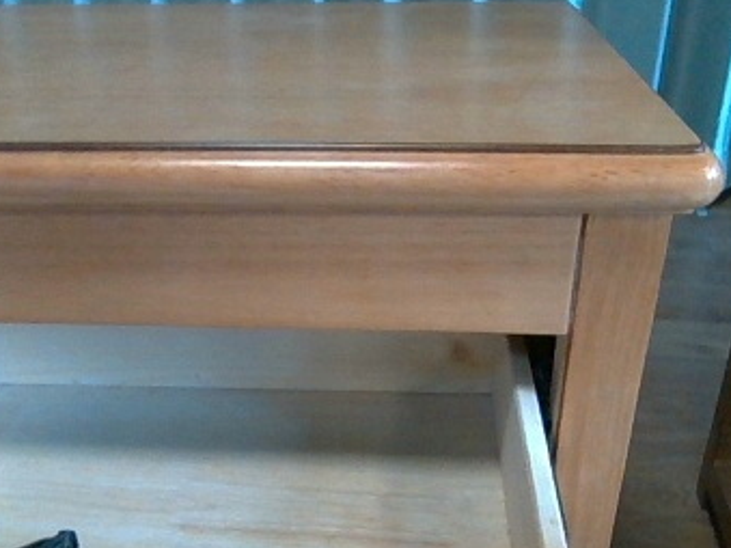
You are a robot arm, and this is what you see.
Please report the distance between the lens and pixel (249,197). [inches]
14.5 inches
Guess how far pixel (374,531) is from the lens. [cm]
43.4 centimetres
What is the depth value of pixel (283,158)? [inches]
14.4 inches
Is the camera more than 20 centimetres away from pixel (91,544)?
yep
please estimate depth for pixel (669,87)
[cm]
141.1 centimetres
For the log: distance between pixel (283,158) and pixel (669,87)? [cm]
119.4 centimetres
